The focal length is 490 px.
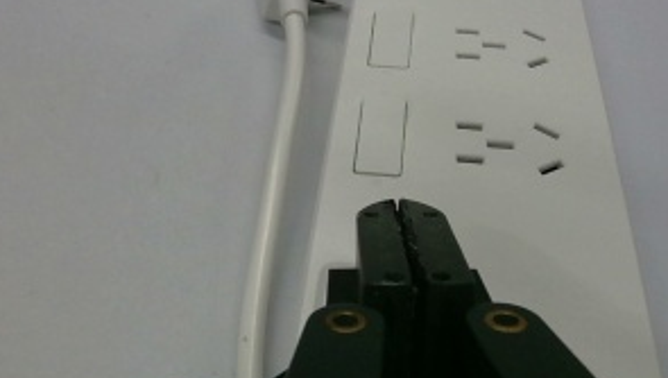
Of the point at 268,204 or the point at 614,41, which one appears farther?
the point at 614,41

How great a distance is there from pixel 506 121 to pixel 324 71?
0.259ft

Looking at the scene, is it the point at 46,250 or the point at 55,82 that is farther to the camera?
the point at 55,82

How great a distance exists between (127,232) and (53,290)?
0.089 ft

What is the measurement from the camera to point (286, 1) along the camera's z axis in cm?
18.9

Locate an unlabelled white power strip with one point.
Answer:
(508, 82)

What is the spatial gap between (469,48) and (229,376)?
0.128 m

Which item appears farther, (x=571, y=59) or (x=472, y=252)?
(x=571, y=59)

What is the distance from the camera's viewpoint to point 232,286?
0.149m

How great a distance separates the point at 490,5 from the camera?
17.9cm

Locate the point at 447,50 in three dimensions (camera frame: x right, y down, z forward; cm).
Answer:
(3.8, -4.7, 16.7)

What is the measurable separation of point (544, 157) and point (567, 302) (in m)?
0.044

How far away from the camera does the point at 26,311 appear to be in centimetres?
14.7

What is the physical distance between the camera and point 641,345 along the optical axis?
0.110 metres

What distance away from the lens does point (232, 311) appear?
14.4 centimetres

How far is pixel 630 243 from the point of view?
4.89 inches

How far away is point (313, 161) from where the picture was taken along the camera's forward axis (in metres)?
0.173

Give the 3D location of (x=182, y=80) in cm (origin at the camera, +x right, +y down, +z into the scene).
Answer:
(-6.0, -4.3, 19.8)
